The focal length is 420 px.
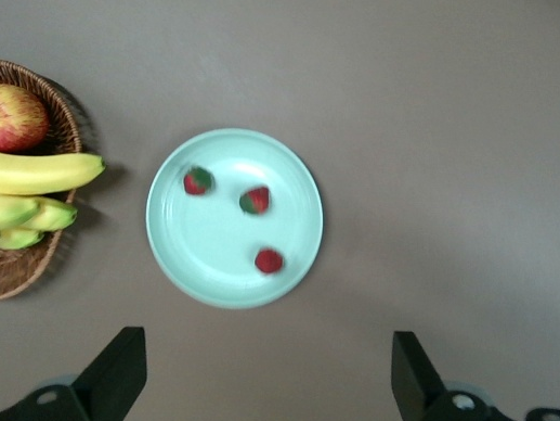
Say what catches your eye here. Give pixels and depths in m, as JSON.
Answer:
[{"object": "wicker basket", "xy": [11, 268], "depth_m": 0.513}, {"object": "apple", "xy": [5, 115], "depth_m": 0.427}]

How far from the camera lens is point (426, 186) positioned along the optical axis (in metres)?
0.47

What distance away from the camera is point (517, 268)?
1.543ft

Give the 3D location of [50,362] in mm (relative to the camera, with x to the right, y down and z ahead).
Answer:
(-287, 190, 539)

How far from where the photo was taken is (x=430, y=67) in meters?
0.45

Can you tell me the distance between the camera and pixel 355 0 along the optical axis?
17.68 inches

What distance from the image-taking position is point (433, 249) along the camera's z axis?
0.48 meters

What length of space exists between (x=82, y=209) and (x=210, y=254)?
6.47 inches

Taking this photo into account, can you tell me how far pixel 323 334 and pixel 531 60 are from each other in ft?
1.27

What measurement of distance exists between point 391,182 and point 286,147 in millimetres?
126

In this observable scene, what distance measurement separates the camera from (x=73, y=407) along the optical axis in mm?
106

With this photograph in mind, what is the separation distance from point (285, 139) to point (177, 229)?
162mm

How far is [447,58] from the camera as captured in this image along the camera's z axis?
0.45 meters

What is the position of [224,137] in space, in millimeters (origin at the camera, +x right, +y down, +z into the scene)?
(-61, -81, 464)

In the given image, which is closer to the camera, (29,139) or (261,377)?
(29,139)

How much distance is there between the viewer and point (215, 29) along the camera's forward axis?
466mm

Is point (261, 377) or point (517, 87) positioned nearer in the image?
point (517, 87)
